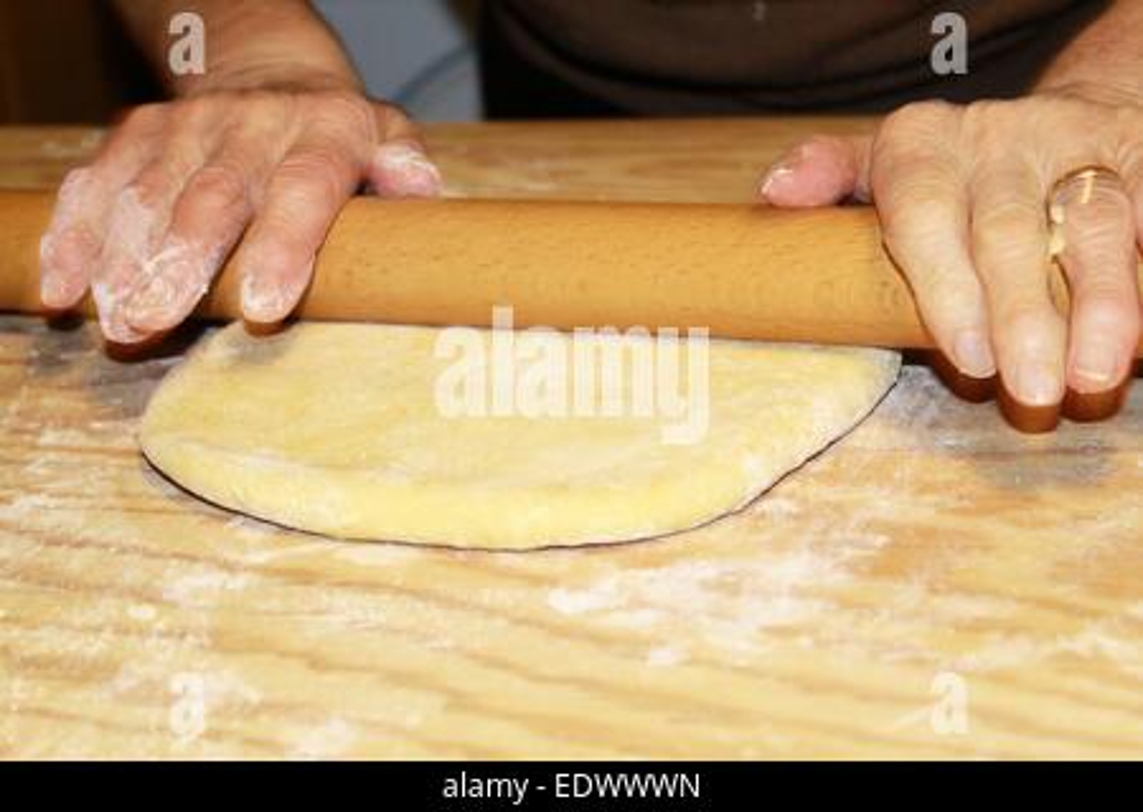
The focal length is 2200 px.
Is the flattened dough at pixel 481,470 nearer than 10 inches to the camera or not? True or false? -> false
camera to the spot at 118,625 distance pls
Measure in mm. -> 669
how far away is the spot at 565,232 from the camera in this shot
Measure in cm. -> 74.3
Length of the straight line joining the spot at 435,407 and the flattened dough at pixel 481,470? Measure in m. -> 0.041
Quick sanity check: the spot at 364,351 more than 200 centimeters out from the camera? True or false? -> false
